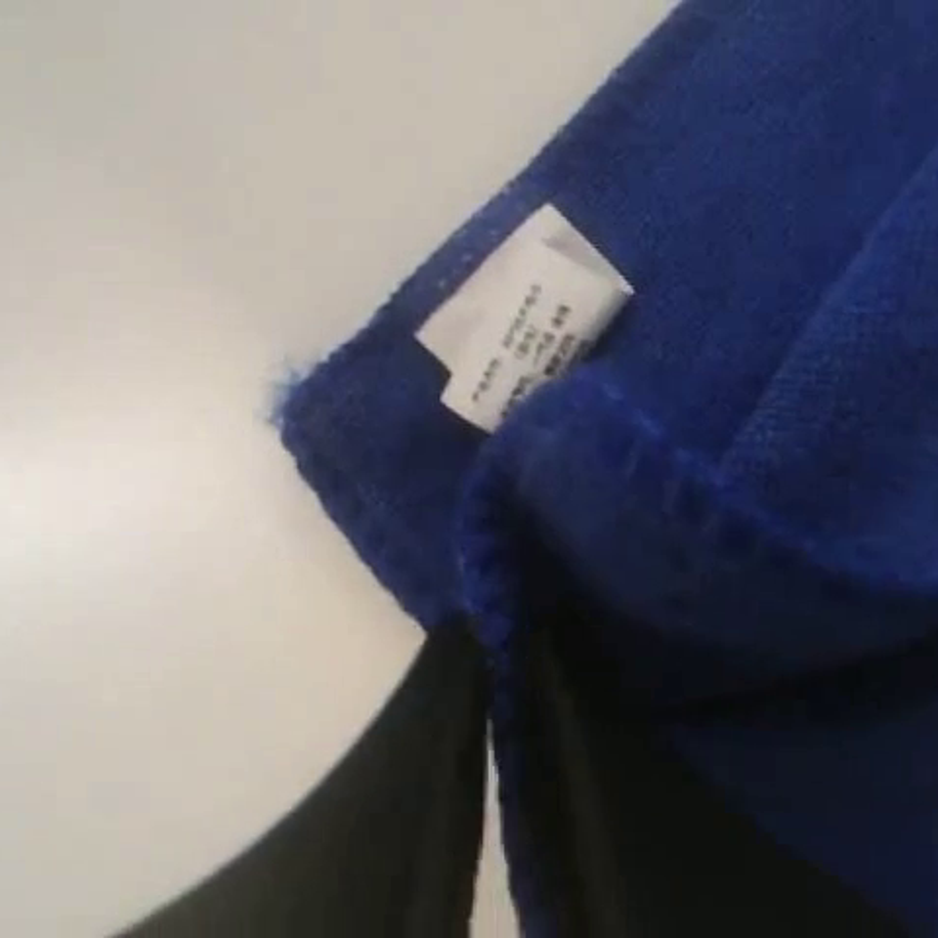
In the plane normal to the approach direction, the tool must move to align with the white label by 0 cm to the right and 4 cm up.
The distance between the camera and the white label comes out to 13 cm.
